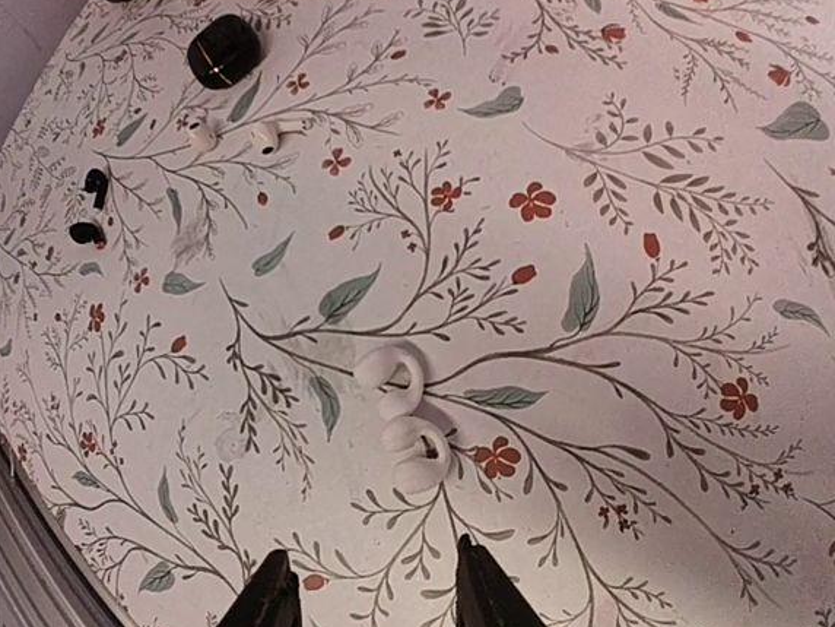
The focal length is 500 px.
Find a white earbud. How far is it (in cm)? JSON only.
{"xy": [375, 369], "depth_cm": 18.3}
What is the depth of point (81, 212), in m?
0.31
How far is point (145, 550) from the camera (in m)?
0.22
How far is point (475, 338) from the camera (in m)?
0.18
